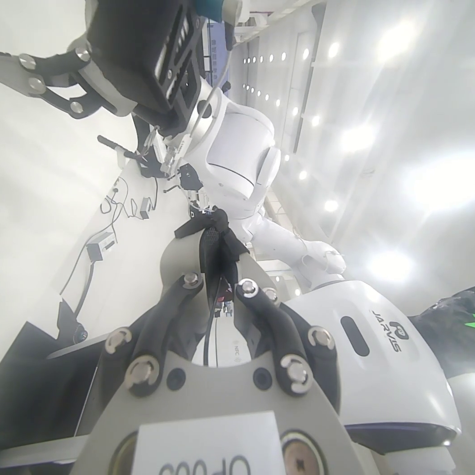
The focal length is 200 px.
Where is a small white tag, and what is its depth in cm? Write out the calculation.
Position in the image: (242, 444)
Opposite edges: (137, 443), (280, 443)
Size in pixels = 280 - 137 = 143 px
Real size ~ 3.4 cm
Depth = focal length * real size / size in pixels = 200 * 3.4 / 143 = 4.8 cm
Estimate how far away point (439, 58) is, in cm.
269.5
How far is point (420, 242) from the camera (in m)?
2.968
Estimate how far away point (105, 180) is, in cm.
43.9
